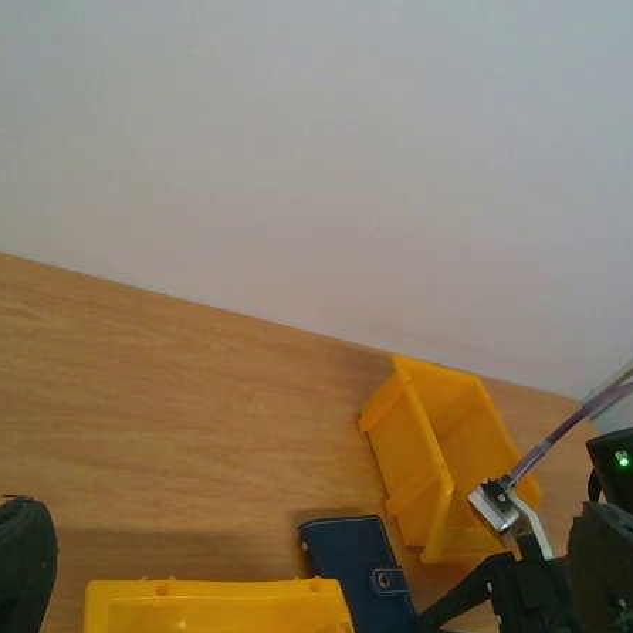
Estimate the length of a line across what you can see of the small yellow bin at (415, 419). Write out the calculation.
Actual size ≈ 13.0 cm
Opposite edges: (383, 477), (509, 435)
Apparent size = sqrt((509 - 383)^2 + (477 - 435)^2) = 133 px
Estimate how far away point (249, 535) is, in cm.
40.2
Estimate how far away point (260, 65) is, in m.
0.408
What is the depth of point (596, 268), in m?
0.661
